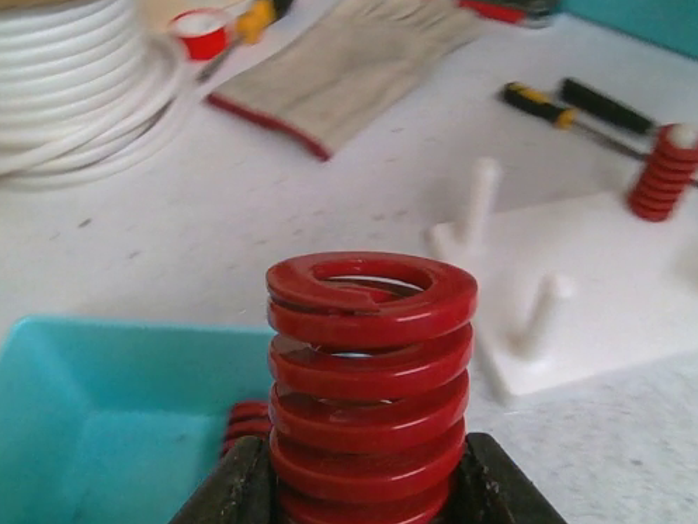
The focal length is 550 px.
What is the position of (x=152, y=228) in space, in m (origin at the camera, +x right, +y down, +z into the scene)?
(-0.128, -0.022, 0.363)

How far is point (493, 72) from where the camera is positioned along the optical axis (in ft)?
1.572

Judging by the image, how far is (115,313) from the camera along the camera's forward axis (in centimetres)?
31.8

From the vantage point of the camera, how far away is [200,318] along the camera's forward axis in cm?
31.5

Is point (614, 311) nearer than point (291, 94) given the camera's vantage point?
Yes

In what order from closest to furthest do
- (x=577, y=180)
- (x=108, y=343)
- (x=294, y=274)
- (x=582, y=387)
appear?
(x=294, y=274)
(x=108, y=343)
(x=582, y=387)
(x=577, y=180)

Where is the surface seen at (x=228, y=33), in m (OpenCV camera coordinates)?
(-0.110, -0.208, 0.504)

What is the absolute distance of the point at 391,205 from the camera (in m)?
0.371

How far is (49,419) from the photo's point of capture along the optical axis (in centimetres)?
24.2

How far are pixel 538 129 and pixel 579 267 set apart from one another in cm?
15.4

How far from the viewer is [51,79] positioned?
348mm

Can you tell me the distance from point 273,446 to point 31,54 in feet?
1.129

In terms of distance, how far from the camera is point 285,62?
18.55 inches

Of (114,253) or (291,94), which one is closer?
(114,253)

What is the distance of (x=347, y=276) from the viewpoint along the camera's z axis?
97mm

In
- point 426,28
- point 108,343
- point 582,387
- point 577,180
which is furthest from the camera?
point 426,28

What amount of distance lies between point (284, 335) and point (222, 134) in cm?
37.8

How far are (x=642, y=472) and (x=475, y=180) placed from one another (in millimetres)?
162

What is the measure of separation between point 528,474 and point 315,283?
213mm

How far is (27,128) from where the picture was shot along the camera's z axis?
0.361 m

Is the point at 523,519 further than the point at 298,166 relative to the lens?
No

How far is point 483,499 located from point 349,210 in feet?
1.015

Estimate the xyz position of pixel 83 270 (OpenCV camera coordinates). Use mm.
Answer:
(-163, 5, 340)
